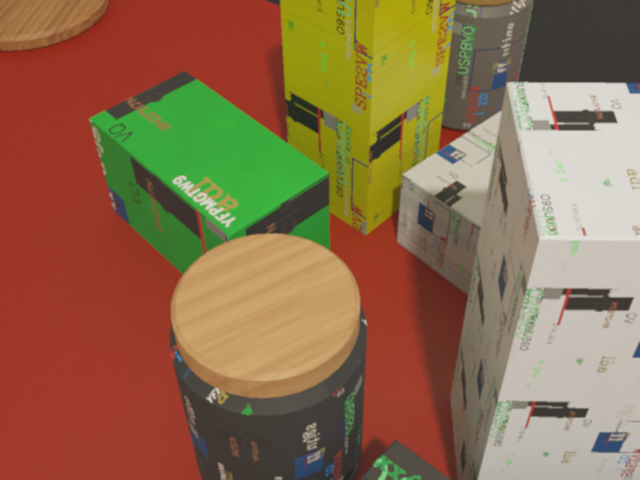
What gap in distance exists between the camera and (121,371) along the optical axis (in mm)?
446

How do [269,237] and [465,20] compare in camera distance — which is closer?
[269,237]

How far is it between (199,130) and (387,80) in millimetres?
109

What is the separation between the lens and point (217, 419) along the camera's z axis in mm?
322

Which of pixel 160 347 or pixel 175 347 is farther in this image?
pixel 160 347

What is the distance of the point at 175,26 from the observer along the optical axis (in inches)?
26.67

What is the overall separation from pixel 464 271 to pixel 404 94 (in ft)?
0.342

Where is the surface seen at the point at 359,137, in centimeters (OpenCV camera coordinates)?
(2.2, -5.7, 46.2)

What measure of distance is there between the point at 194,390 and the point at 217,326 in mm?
27

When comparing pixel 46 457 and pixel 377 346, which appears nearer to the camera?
pixel 46 457

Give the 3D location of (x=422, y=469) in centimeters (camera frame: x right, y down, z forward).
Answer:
(4.1, 9.2, 33.6)

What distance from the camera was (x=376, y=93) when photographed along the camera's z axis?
1.436ft

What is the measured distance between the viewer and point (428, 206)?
1.521 feet

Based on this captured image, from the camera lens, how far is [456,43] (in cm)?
52.7

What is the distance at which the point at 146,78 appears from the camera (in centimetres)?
62.9

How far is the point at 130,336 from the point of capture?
18.17 inches

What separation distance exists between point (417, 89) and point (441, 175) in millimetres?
50
